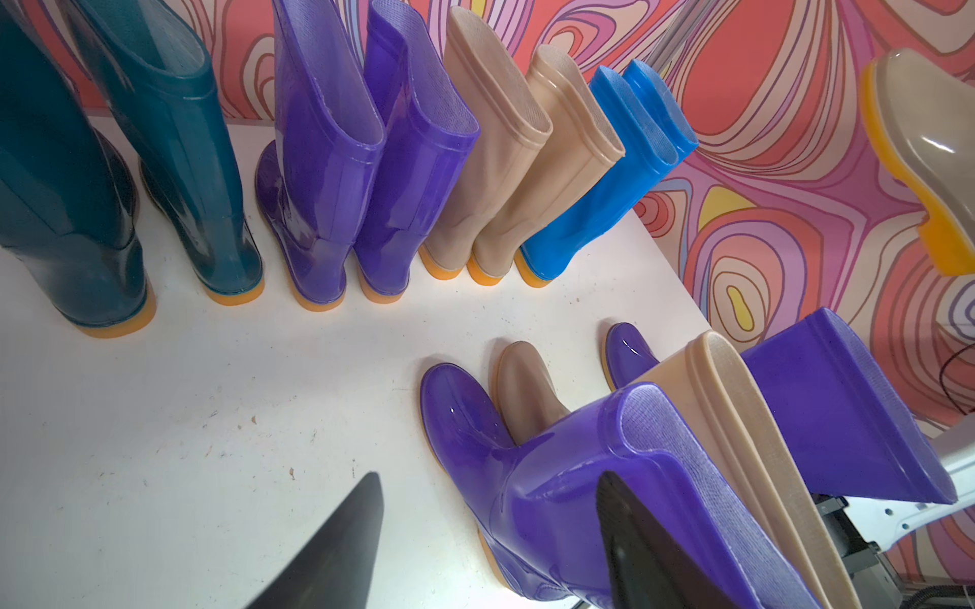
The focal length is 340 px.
Compared with the jaws, is the purple boot near x=316, y=168 on the left or the right?
=> Left
How far are the gripper fingertips from the beige boot near x=489, y=81?
=> 12.3 inches
How much farther forward along the gripper's pointing direction is the purple boot near x=316, y=168 than the fingertips?
=> 7.0 inches
